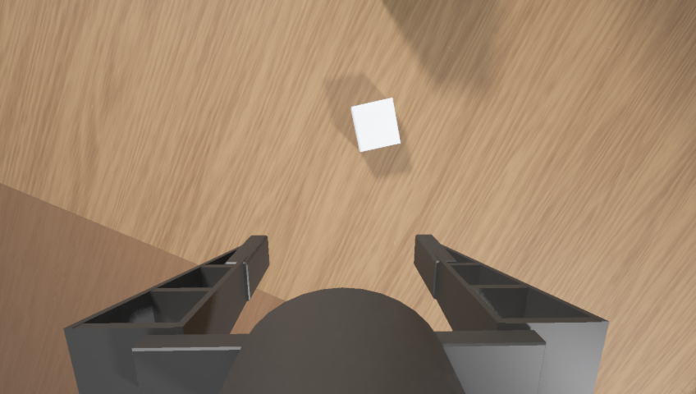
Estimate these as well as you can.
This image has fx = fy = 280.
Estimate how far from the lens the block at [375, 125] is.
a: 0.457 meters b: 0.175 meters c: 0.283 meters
c
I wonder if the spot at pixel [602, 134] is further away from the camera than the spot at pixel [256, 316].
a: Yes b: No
b
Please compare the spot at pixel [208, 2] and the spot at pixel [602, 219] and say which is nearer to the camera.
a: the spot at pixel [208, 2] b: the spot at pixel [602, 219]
a
